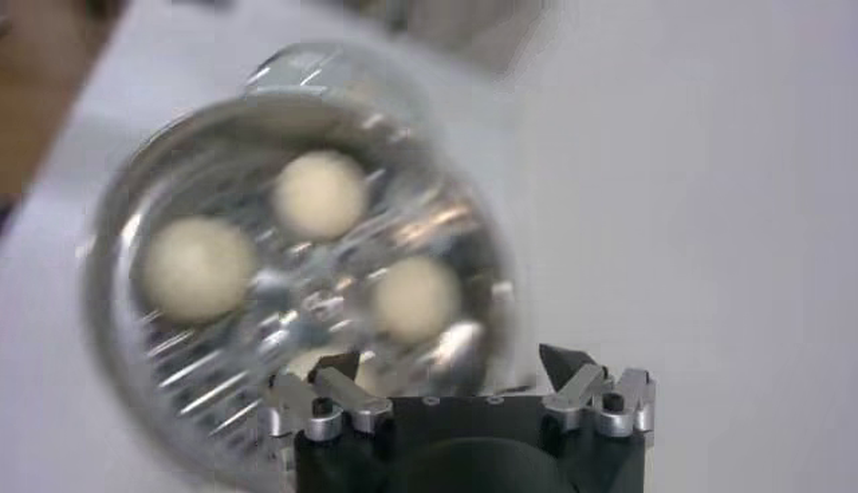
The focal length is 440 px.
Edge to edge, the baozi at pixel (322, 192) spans 7.8 centimetres.
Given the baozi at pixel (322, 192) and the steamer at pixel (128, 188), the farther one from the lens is the baozi.
